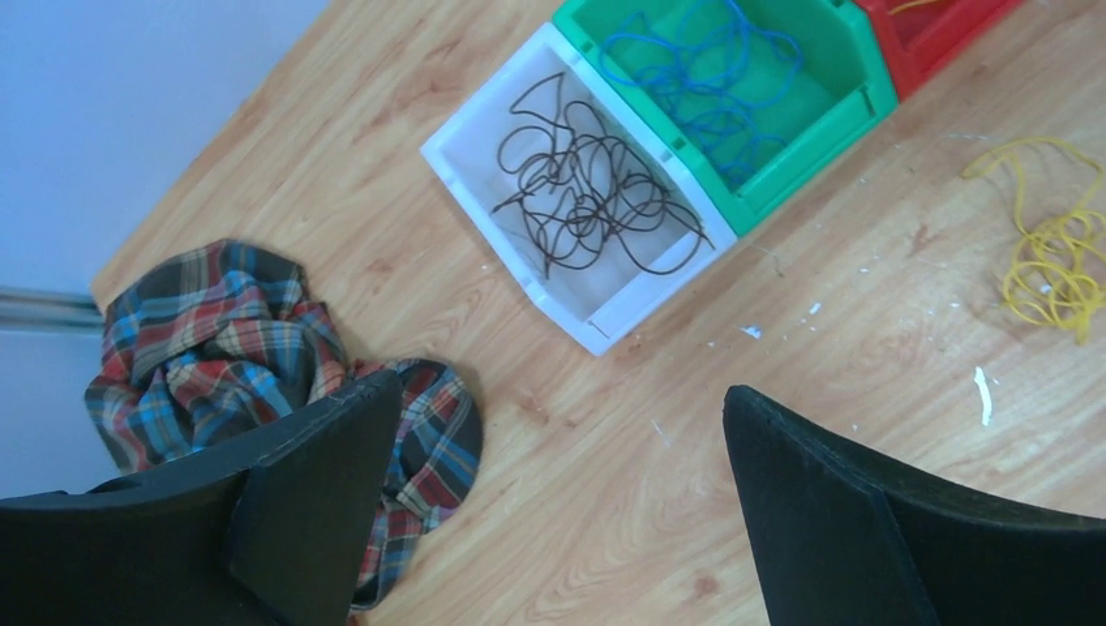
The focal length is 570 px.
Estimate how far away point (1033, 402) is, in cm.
32.4
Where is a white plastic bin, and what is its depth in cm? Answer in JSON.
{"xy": [596, 286], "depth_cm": 41.2}
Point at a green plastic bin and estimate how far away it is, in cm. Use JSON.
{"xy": [847, 74], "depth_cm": 33.4}
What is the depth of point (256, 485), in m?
0.08
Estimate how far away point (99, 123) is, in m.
0.48
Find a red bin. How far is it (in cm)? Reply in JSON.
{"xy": [927, 33], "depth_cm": 31.7}
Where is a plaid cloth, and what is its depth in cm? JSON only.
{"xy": [224, 352], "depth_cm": 45.3}
